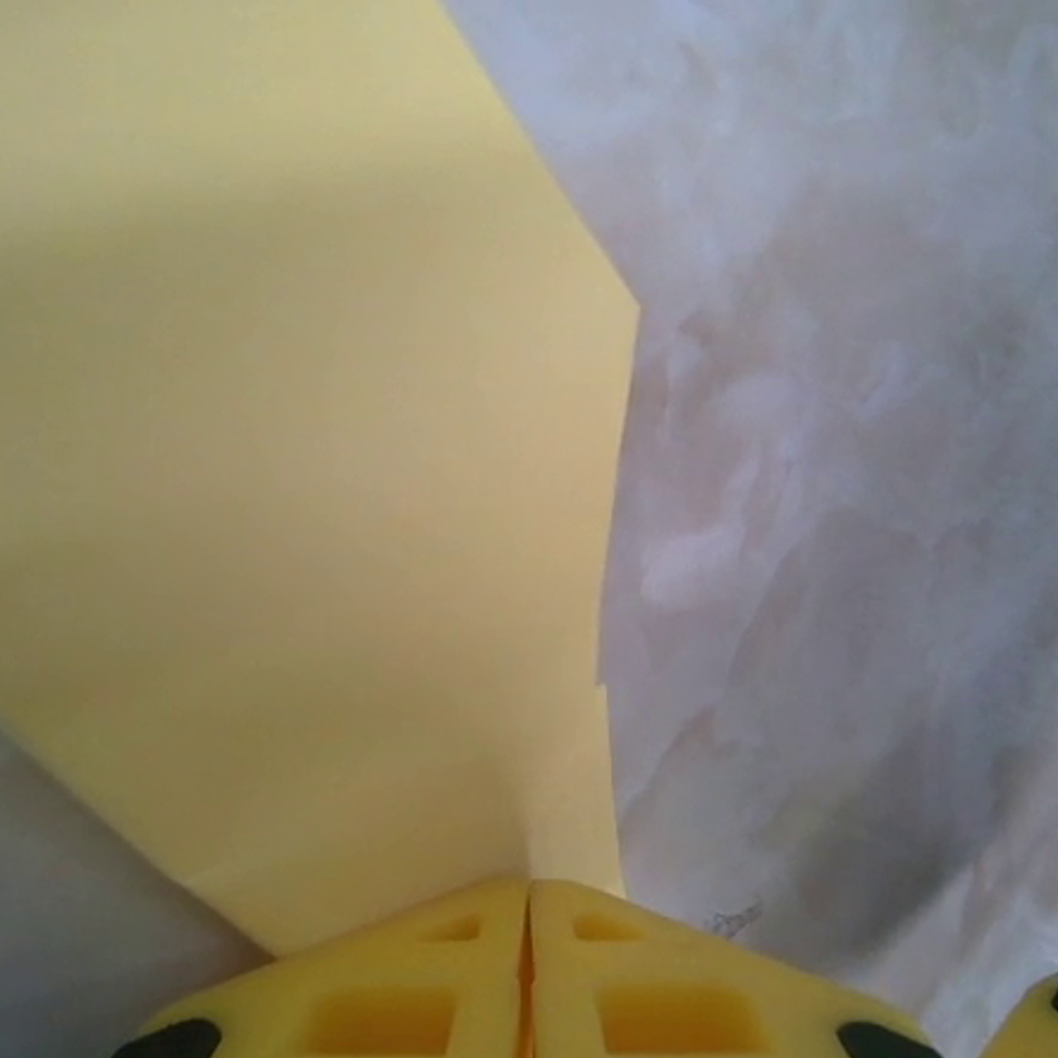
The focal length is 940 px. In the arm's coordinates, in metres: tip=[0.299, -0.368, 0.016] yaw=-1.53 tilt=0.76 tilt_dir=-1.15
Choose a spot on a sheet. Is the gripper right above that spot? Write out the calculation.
Sheet: pixel (201, 431)
Going straight down, the gripper lands at: (518, 918)
Gap right in the picture ≈ -0.030 m
Gap up in the picture ≈ 0.049 m
Picture right, in the arm's axes = (cos(yaw), sin(yaw)) = (cos(-1.53), sin(-1.53)) = (0.041, -0.999)
Picture up, in the arm's axes = (-sin(yaw), cos(yaw)) = (0.999, 0.041)
Move = gap right · picture right + gap up · picture up = -0.030 · (0.041, -0.999) + 0.049 · (0.999, 0.041) = (0.048, 0.032) m
New position = tip + move = (0.299, -0.368) + (0.048, 0.032) = (0.347, -0.336) m
Distance to move = √(0.048² + 0.032²) = 0.058 m
Lined up (within 0.02 m)? 0.058 ≥ 0.02, so no
